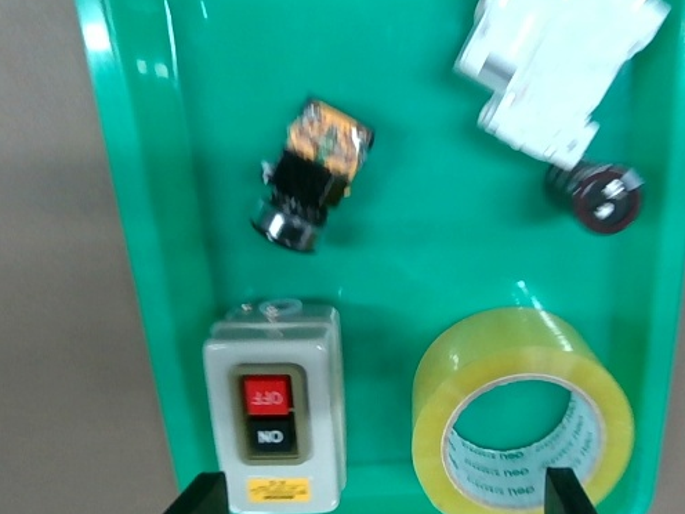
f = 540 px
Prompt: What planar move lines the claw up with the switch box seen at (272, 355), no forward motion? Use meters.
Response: 0.055 m to the left, 0.022 m up

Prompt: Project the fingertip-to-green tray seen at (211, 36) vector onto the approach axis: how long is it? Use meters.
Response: 0.086 m

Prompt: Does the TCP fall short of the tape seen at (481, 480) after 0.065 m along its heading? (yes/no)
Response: yes

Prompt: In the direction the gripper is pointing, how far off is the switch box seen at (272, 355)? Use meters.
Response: 0.071 m

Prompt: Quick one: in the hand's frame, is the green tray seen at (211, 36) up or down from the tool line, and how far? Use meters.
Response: 0.162 m up

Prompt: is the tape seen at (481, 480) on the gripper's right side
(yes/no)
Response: yes

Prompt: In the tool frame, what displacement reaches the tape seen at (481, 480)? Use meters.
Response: 0.041 m to the right, 0.057 m down, 0.119 m forward

